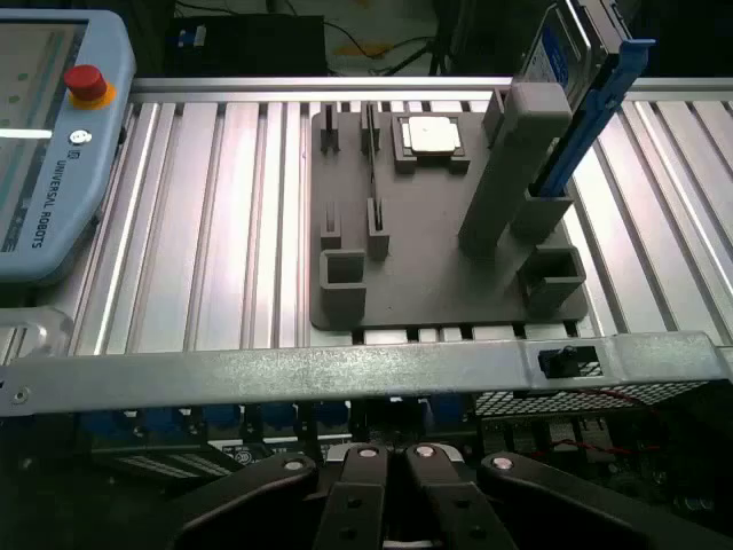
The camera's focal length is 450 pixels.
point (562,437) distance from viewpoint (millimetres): 250
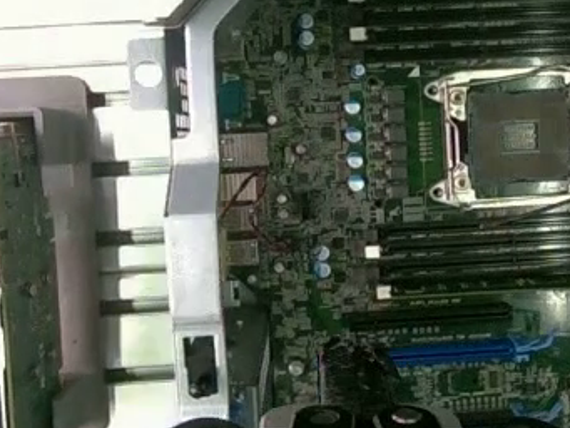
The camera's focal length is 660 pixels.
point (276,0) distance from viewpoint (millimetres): 349
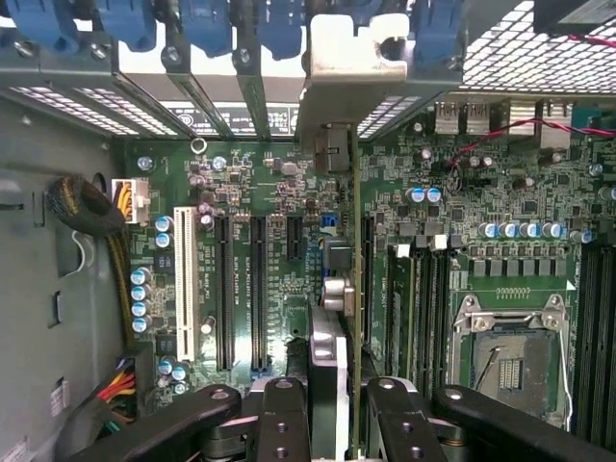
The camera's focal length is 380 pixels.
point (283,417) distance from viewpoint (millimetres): 89
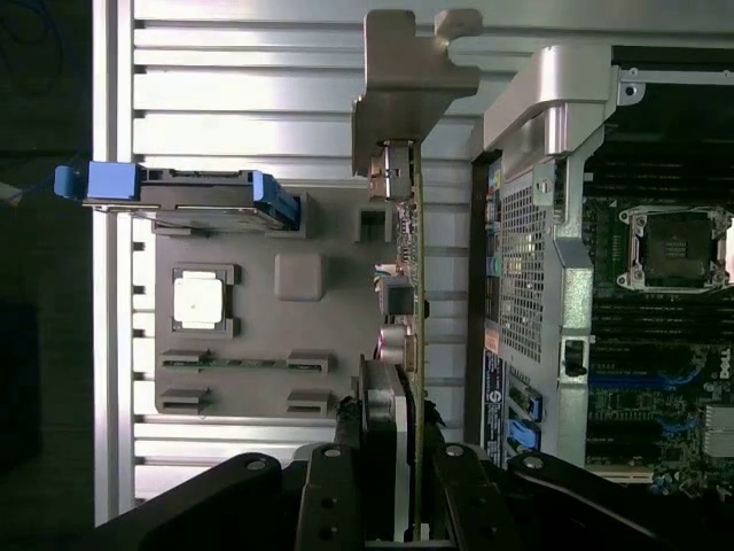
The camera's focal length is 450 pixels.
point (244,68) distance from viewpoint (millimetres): 403
